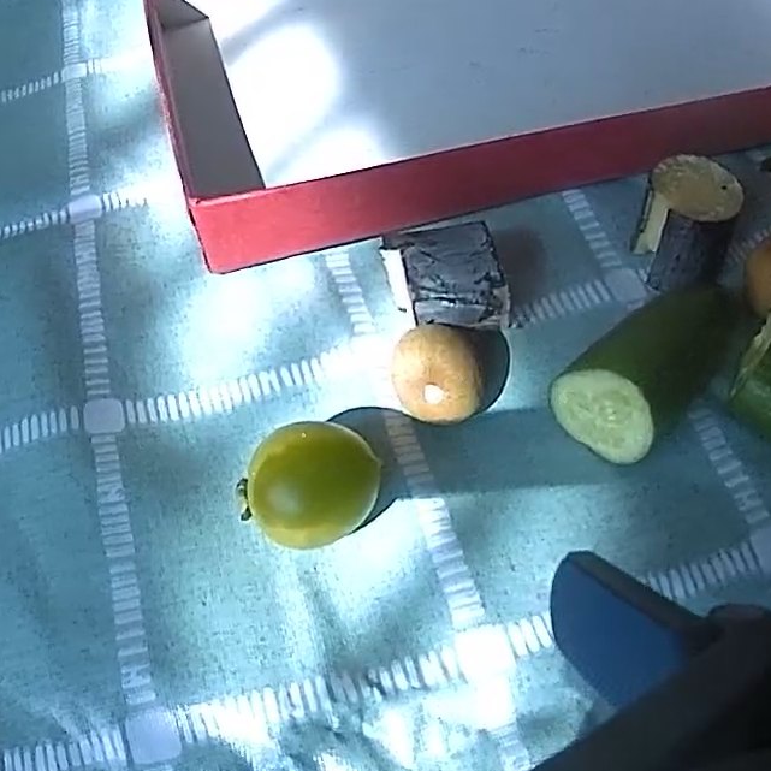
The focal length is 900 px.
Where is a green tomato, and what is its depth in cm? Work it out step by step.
Location: (308, 486)
Endpoints: (281, 544), (341, 425)
Size in pixels = √((341 − 281)² + (544 − 425)²) = 133 px
Real size ≈ 3.5 cm
Distance = focal length × real size ÷ size in pixels = 900 × 3.5 ÷ 133 = 23.7 cm
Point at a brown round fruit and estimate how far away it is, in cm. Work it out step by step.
Location: (436, 361)
Endpoints: (437, 325), (437, 422)
Size in pixels = 422 − 325 = 97 px
Real size ≈ 2.8 cm
Distance = focal length × real size ÷ size in pixels = 900 × 2.8 ÷ 97 = 26.0 cm
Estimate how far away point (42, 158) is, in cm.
37.5
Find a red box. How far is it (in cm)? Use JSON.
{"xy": [402, 67], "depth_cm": 37.2}
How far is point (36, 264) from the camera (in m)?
0.33
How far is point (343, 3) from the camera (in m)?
0.41
